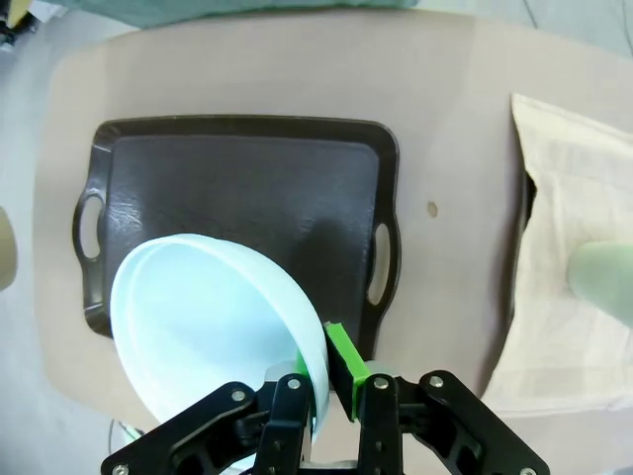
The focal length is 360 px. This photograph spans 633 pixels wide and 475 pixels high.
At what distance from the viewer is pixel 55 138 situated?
17.59 inches

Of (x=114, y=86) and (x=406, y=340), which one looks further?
(x=114, y=86)

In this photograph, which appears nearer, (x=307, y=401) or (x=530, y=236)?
(x=307, y=401)

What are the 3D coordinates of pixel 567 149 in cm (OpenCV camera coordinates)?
(27.0, -10.2, 31.4)

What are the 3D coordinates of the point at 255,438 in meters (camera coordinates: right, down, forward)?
(-0.019, 0.060, 0.099)

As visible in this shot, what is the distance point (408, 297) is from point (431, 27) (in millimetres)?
312

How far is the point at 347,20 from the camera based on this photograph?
1.200 feet

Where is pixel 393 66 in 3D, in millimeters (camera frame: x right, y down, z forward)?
(84, -198, 361)

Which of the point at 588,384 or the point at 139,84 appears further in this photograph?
the point at 139,84

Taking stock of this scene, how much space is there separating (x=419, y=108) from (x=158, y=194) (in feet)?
1.064

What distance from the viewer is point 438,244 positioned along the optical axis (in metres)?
0.367

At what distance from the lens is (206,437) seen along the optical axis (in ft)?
0.280

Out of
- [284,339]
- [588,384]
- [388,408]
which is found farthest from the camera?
[588,384]

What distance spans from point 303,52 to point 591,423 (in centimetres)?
60.9

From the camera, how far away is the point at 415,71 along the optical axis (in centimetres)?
35.8

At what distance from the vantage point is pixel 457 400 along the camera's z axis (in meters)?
0.092

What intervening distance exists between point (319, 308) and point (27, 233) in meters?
1.984

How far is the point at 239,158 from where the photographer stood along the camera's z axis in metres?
0.394

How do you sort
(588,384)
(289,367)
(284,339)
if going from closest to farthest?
(289,367) < (284,339) < (588,384)

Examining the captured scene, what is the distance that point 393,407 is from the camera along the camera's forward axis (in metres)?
0.091

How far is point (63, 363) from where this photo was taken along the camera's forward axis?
0.474 meters

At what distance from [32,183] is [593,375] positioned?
2.290 metres

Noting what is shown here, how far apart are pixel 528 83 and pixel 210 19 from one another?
40.4cm
